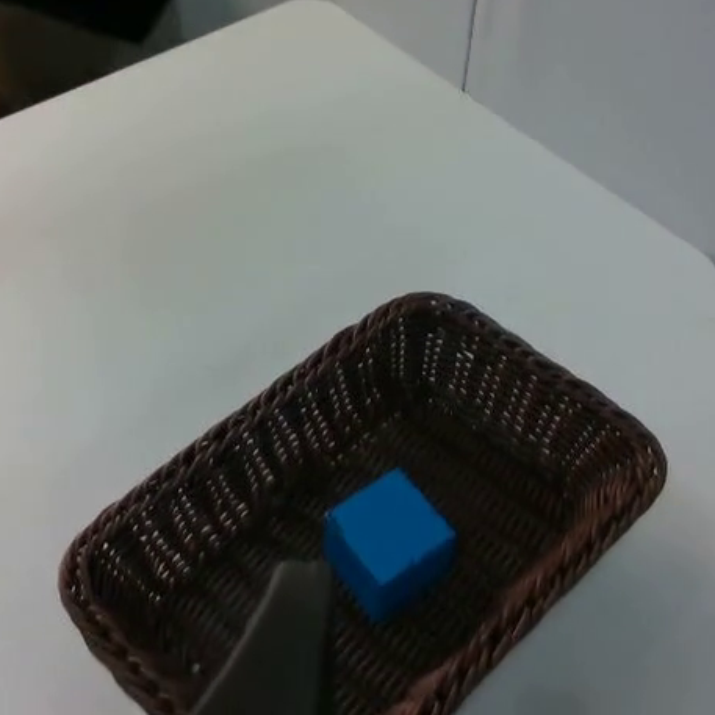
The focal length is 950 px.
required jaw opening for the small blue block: 6.5 centimetres
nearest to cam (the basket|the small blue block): the small blue block
